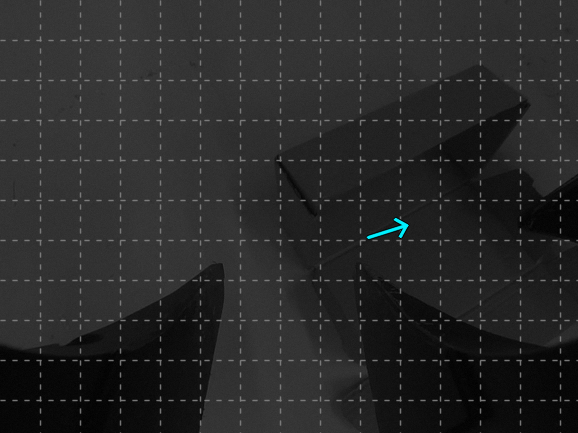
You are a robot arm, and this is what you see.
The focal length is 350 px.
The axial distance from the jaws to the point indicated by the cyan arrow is 116 millimeters.
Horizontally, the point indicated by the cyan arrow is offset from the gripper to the right.
